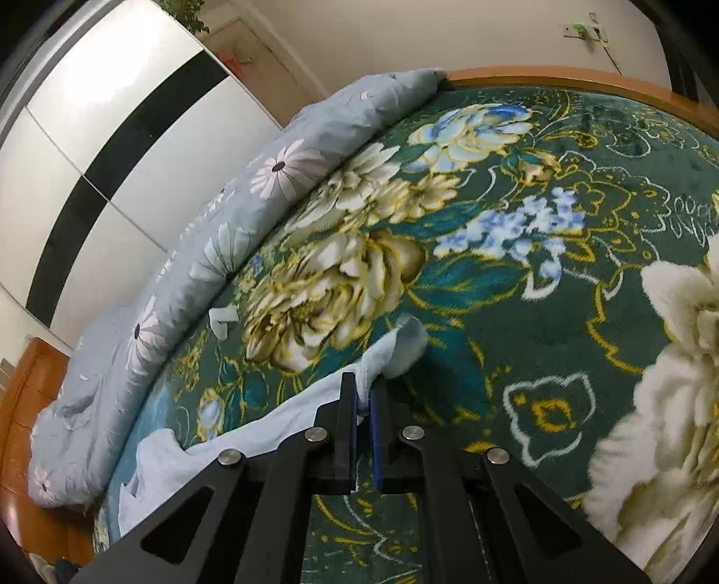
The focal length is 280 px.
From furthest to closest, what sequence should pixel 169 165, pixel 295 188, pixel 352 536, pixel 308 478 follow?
pixel 169 165 > pixel 295 188 > pixel 352 536 > pixel 308 478

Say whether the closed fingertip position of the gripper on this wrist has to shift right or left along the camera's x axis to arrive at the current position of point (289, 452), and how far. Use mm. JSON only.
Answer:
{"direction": "left", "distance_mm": 21}

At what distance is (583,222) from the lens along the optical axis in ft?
0.465

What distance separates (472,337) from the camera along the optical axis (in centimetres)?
15.9

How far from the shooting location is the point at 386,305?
0.212 metres

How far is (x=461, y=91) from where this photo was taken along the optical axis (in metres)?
0.370

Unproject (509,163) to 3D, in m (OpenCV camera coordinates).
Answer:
(0.148, -0.143, 0.214)

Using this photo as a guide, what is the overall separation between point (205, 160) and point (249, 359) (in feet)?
4.532

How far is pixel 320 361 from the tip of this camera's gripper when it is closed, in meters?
0.096

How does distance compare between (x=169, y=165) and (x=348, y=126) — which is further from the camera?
(x=169, y=165)

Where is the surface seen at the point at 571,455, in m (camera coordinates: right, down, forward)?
(0.103, 0.071, 0.090)

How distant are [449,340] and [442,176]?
18.9cm

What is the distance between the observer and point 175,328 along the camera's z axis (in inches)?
16.22

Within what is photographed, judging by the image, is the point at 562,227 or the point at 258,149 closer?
the point at 562,227

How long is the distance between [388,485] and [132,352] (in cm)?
58.7

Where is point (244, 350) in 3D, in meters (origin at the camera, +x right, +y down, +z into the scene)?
(-0.129, 0.046, 0.292)

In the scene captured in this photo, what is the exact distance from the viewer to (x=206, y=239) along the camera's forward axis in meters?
0.427

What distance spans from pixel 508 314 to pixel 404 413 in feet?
0.326

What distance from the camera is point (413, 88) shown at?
377 mm

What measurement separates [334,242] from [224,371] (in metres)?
0.201

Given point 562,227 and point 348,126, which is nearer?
point 562,227

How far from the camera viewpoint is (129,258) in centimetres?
113.6

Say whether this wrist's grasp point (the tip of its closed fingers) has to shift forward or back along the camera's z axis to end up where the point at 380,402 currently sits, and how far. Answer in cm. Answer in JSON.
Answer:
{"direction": "back", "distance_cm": 2.8}

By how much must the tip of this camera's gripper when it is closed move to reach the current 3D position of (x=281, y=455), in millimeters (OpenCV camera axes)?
(-23, 5, -61)

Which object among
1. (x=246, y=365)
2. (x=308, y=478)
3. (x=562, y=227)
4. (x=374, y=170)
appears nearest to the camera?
(x=308, y=478)

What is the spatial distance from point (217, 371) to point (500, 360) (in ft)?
1.023

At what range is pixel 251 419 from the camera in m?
0.228
